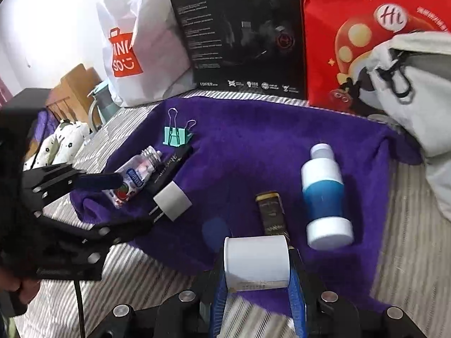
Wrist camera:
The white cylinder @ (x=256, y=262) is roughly 31 millimeters across.
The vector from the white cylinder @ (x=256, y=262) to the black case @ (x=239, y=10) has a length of 316 millimeters.
